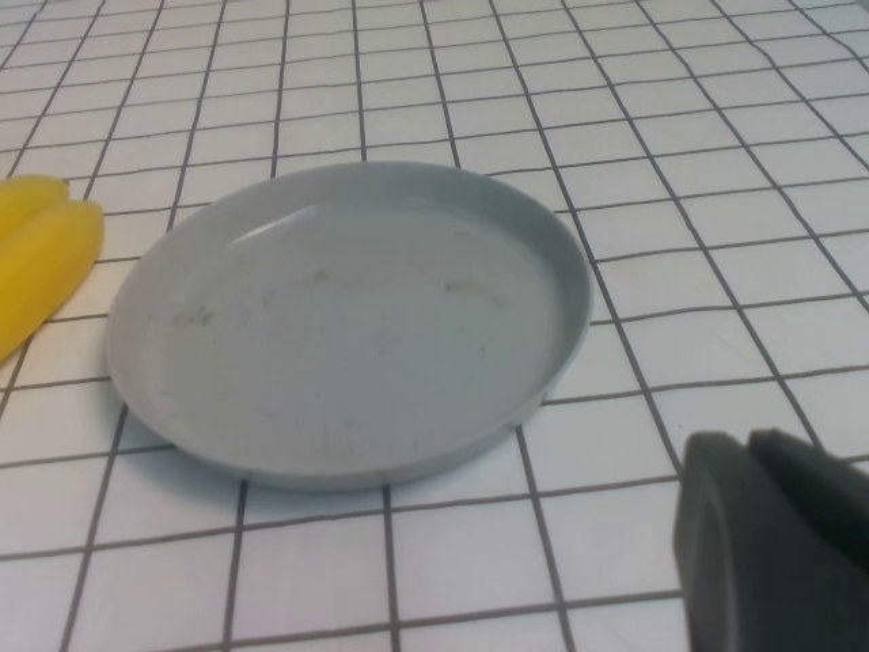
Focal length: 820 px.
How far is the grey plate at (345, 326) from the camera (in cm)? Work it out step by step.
Actual span ≈ 18.4 cm
Edge pixels: (109, 326), (587, 326)
Span in the image = 587 − 109 = 478 px
Distance = focal length × actual span ÷ span in the image = 820 × 18.4 ÷ 478 = 31.6 cm
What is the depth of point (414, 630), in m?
0.24
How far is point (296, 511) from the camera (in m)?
0.27
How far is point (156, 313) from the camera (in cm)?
34.4
